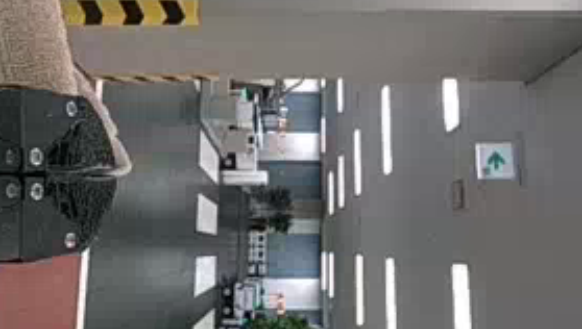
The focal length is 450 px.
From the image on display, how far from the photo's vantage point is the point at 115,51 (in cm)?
238.1

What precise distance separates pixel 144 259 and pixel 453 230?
2.760 m

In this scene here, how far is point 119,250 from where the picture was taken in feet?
11.220

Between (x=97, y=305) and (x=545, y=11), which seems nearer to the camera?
(x=545, y=11)

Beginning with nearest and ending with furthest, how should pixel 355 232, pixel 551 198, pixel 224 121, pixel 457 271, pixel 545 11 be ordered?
pixel 545 11, pixel 551 198, pixel 457 271, pixel 224 121, pixel 355 232

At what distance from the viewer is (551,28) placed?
2176mm

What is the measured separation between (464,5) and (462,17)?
71mm

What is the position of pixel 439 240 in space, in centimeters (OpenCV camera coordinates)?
(141.2, 73.4, 441.0)

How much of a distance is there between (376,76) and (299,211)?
10383mm

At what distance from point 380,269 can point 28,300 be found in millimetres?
5436

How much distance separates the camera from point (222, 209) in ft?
29.273

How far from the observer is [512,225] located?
3.019 metres

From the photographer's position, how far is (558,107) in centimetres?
254.5

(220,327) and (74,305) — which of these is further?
(220,327)

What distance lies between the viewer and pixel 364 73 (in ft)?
8.921

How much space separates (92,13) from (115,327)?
2364mm

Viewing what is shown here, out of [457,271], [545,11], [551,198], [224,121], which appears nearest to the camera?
[545,11]

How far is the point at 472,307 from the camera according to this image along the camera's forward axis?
361.2 centimetres

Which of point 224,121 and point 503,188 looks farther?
point 224,121

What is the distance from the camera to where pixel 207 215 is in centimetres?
728.1

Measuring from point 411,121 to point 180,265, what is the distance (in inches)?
127.91

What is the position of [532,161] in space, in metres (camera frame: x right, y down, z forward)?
(1.448, -0.017, 2.788)

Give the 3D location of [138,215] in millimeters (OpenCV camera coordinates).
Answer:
(-1315, 441, 3825)
